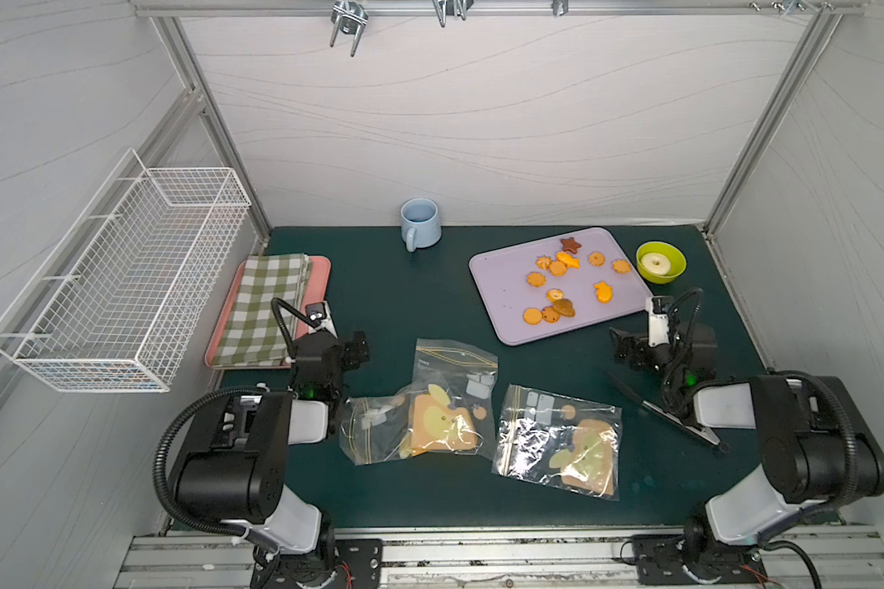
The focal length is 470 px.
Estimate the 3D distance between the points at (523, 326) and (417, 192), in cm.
44.5
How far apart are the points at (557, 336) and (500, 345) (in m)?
0.12
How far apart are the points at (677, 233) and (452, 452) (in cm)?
81.7
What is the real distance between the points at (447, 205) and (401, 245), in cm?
16.3
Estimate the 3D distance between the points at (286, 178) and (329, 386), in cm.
63.0
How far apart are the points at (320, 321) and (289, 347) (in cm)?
9.6
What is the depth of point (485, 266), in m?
1.14
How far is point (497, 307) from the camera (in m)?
1.09
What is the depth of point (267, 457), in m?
0.47
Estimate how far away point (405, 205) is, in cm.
117.2
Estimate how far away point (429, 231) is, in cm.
115.7
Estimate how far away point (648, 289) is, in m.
1.11
